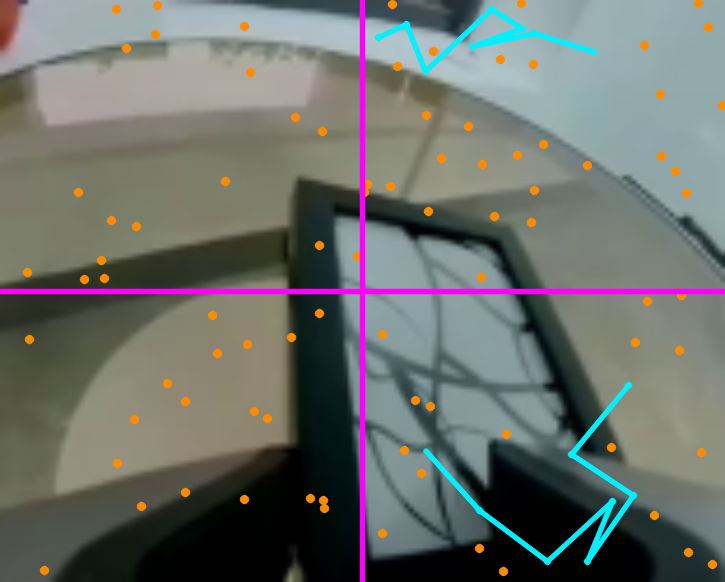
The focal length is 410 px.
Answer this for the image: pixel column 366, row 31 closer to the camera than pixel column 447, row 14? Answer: Yes
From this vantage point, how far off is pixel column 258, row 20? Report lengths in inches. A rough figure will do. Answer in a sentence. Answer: Along the camera's viewing axis, pixel column 258, row 20 is 22 inches out.
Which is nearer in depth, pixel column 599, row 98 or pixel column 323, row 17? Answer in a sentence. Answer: Comparing pixel column 599, row 98 and pixel column 323, row 17, the smaller distance from the camera belongs to pixel column 323, row 17.
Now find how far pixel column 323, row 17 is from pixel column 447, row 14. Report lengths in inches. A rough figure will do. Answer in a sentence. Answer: The segment joining pixel column 447, row 14 and pixel column 323, row 17 has a length of 13 inches.
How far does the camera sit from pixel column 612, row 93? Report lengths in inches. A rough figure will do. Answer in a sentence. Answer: The distance between the lens and pixel column 612, row 93 is 35 inches.
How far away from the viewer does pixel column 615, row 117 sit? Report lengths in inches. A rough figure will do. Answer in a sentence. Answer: Pixel column 615, row 117 appears at a camera distance of 39 inches.
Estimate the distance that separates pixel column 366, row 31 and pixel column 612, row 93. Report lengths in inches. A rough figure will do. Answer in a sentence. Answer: distance from pixel column 366, row 31 to pixel column 612, row 93 is roughly 27 inches
